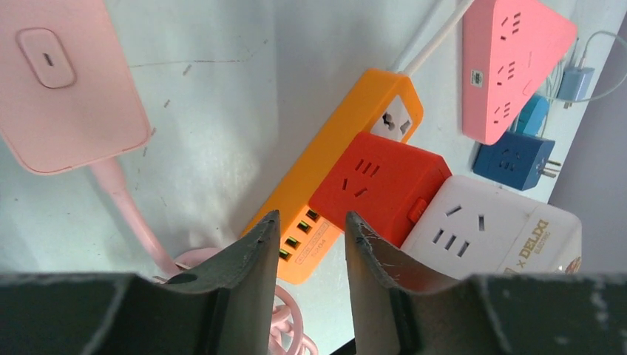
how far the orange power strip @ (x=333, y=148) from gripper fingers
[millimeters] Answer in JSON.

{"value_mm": 73}

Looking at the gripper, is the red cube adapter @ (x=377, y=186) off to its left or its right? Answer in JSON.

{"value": "right"}

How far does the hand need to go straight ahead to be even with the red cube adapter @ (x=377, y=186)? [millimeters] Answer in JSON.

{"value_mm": 26}

